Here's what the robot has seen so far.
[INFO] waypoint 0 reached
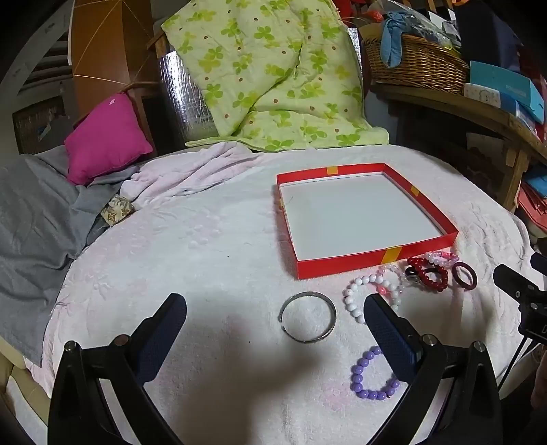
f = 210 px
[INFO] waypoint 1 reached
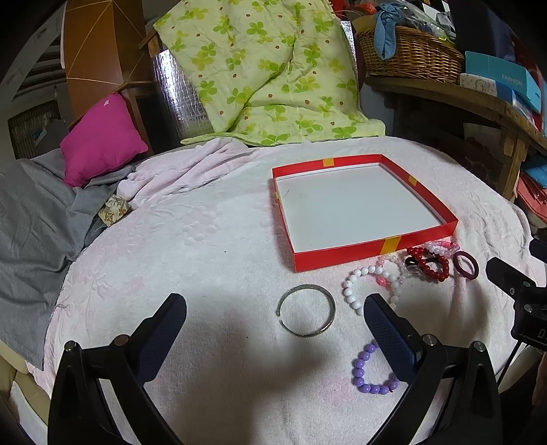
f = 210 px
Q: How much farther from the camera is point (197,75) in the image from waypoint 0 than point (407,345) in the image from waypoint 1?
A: 66.5 centimeters.
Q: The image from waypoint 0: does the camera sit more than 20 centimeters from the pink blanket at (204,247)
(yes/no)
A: Yes.
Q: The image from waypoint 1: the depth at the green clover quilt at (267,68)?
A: 70.0 centimeters.
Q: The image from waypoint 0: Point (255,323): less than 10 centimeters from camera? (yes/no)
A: No.
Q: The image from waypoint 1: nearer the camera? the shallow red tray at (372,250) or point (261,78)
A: The shallow red tray at (372,250).
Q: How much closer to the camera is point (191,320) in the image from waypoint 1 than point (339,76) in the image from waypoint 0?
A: 51.8 centimeters.
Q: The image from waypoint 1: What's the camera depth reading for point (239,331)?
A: 20.9 centimeters.
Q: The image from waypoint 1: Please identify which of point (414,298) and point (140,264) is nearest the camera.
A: Point (414,298).
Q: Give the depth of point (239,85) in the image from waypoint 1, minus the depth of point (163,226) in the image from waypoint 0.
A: 31.2 centimeters.
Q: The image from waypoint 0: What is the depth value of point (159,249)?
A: 35.5 centimeters.
